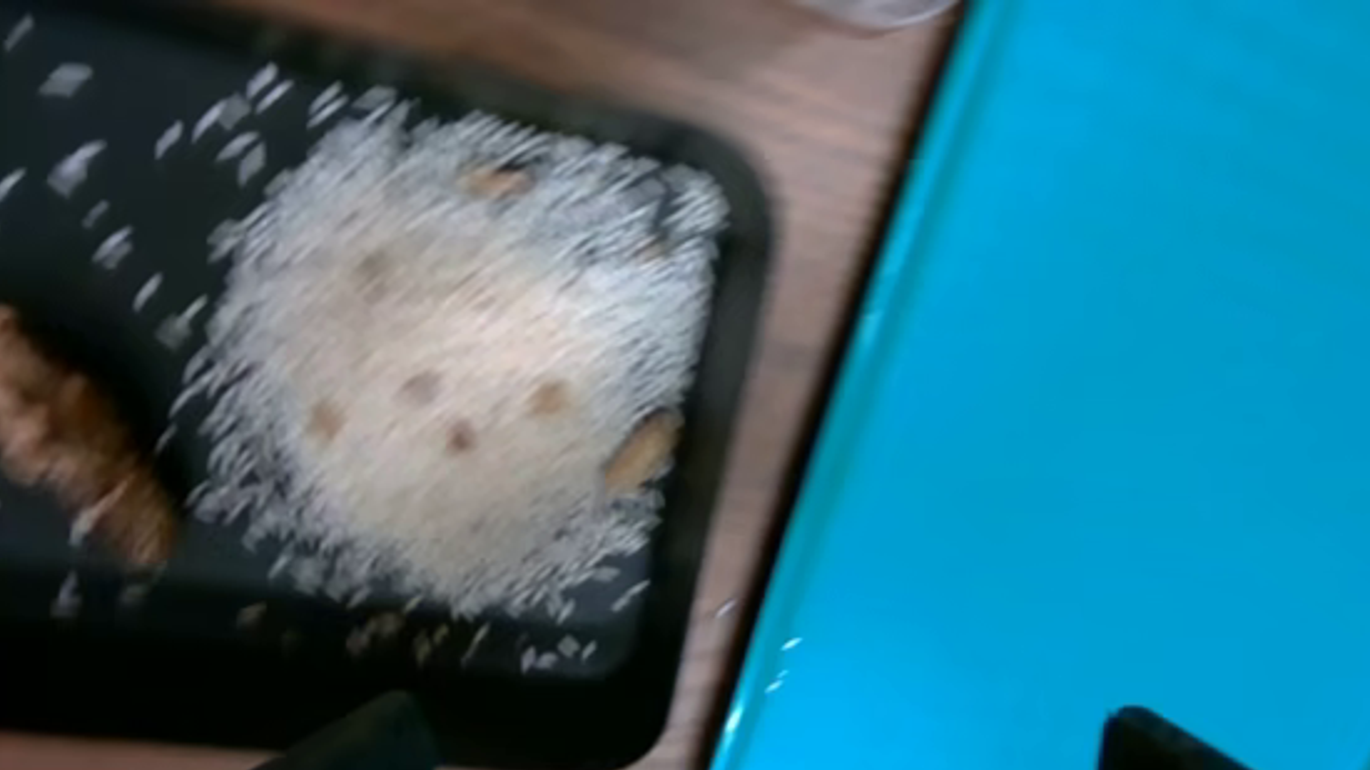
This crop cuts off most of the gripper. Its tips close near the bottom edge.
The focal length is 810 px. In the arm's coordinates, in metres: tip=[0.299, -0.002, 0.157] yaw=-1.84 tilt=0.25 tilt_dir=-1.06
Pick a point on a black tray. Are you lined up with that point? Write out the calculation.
Black tray: at (153, 669)
Where the gripper would land: (671, 414)
Error right in the image ~ -0.155 m
Error up in the image ~ -0.072 m
Image right, in the arm's axes = (cos(yaw), sin(yaw)) = (cos(-1.84), sin(-1.84)) = (-0.266, -0.964)
Image up, in the arm's axes = (-sin(yaw), cos(yaw)) = (0.964, -0.266)
Move = error right * image right + error up * image up = -0.155 * (-0.266, -0.964) + (-0.072) * (0.964, -0.266) = (-0.028, 0.169) m
Goal = tip + move = (0.299, -0.002) + (-0.028, 0.169) = (0.271, 0.167) m
Length of the move = sqrt((-0.028)**2 + 0.169**2) = 0.171 m
Lined up (within 0.02 m)? 0.171 >= 0.02, so no
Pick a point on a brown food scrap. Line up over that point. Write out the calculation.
Brown food scrap: at (641, 459)
Where the gripper would land: (671, 414)
Error right in the image ~ -0.010 m
Error up in the image ~ -0.013 m
Image right, in the arm's axes = (cos(yaw), sin(yaw)) = (cos(-1.84), sin(-1.84)) = (-0.266, -0.964)
Image up, in the arm's axes = (-sin(yaw), cos(yaw)) = (0.964, -0.266)
Move = error right * image right + error up * image up = -0.010 * (-0.266, -0.964) + (-0.013) * (0.964, -0.266) = (-0.010, 0.013) m
Goal = tip + move = (0.299, -0.002) + (-0.010, 0.013) = (0.289, 0.011) m
Length of the move = sqrt((-0.010)**2 + 0.013**2) = 0.016 m
Lined up already (within 0.02 m)? 0.016 < 0.02, so yes
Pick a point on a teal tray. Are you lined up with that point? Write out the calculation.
Teal tray: at (1181, 497)
Where the gripper would land: (671, 414)
Error right in the image ~ 0.181 m
Error up in the image ~ -0.036 m
Image right, in the arm's axes = (cos(yaw), sin(yaw)) = (cos(-1.84), sin(-1.84)) = (-0.266, -0.964)
Image up, in the arm's axes = (-sin(yaw), cos(yaw)) = (0.964, -0.266)
Move = error right * image right + error up * image up = 0.181 * (-0.266, -0.964) + (-0.036) * (0.964, -0.266) = (-0.083, -0.165) m
Goal = tip + move = (0.299, -0.002) + (-0.083, -0.165) = (0.216, -0.167) m
Length of the move = sqrt((-0.083)**2 + (-0.165)**2) = 0.185 m
Lined up (within 0.02 m)? 0.185 >= 0.02, so no
